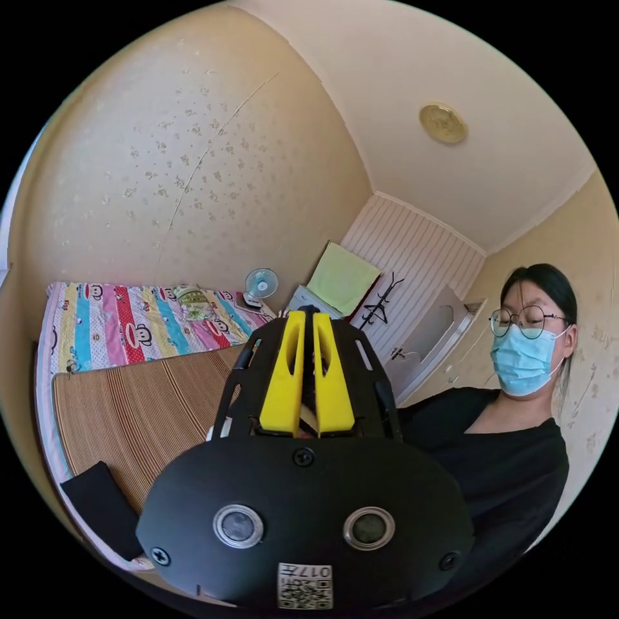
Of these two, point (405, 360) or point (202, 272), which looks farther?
point (405, 360)

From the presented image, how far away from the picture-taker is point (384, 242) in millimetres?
2796

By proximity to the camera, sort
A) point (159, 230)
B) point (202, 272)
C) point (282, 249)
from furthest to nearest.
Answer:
point (282, 249) > point (202, 272) > point (159, 230)

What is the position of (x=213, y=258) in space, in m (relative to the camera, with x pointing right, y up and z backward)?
(-0.948, 0.562, -1.540)

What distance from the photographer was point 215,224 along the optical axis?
4.358 ft

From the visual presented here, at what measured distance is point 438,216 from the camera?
2.29m

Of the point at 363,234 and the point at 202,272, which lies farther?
the point at 363,234

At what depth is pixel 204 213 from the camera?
1.18m

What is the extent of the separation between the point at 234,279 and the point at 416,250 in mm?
2739

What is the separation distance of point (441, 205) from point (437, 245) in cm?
66.7

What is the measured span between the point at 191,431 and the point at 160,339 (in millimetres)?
620

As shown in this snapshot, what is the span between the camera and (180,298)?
4.241ft

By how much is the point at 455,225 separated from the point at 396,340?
2136 mm

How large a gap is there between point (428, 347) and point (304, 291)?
2.14m

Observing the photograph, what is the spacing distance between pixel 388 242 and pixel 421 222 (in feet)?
2.31

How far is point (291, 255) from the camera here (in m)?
2.42

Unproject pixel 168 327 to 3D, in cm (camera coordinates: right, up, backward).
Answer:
(-99.2, -7.1, -101.6)

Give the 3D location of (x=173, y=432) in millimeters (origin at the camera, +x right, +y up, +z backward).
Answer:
(-607, -500, -552)

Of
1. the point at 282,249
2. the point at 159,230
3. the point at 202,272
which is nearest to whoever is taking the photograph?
the point at 159,230

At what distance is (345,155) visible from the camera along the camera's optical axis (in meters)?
1.79

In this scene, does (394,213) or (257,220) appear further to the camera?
(394,213)

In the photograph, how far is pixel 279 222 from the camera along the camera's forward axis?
6.137 ft

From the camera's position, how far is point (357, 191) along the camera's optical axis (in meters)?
2.52
